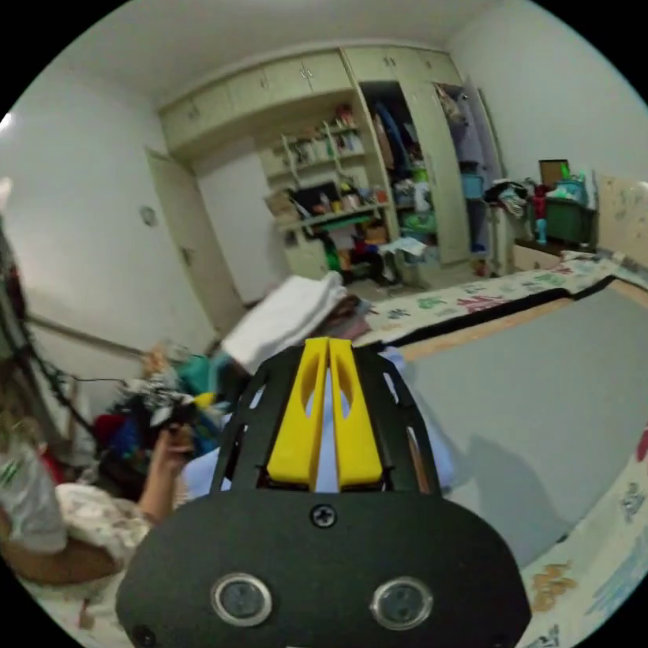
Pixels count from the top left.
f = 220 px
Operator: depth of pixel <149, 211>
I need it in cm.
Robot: 221 centimeters
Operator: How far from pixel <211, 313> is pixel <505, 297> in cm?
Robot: 361 centimeters
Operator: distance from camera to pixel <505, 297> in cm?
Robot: 95 centimeters
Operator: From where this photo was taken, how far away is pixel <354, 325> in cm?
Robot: 98 centimeters
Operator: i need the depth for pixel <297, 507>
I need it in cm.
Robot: 4 centimeters
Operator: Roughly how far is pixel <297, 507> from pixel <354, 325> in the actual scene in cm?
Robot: 95 centimeters
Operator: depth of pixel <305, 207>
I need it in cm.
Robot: 343 centimeters
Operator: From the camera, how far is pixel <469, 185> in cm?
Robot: 302 centimeters
